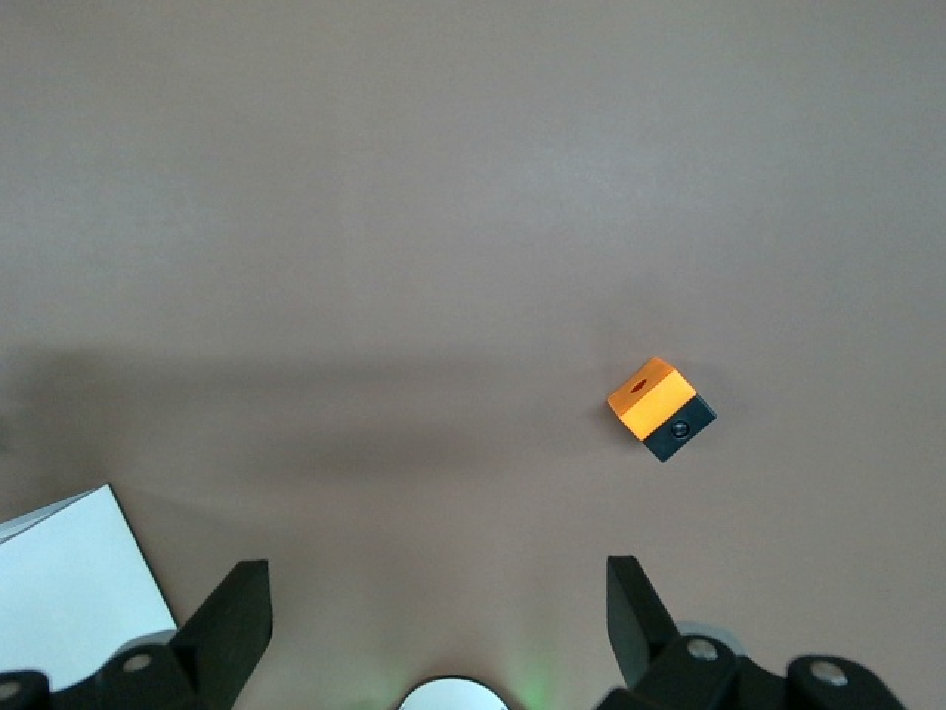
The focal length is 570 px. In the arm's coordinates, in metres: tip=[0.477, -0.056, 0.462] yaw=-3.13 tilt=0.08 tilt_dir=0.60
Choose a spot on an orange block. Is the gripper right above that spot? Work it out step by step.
Orange block: at (652, 397)
Where the gripper would land: (491, 343)
Error right in the image ≈ 0.158 m
Error up in the image ≈ -0.045 m
Image right, in the arm's axes = (cos(yaw), sin(yaw)) = (cos(-3.13), sin(-3.13)) = (-1.000, -0.012)
Image up, in the arm's axes = (-sin(yaw), cos(yaw)) = (0.012, -1.000)
Move = error right × image right + error up × image up = 0.158 × (-1.000, -0.012) + (-0.045) × (0.012, -1.000) = (-0.159, 0.043) m
Goal = tip + move = (0.477, -0.056) + (-0.159, 0.043) = (0.318, -0.013) m
Distance to move = √((-0.159)² + 0.043²) = 0.165 m
Lined up (within 0.02 m)? 0.165 ≥ 0.02, so no
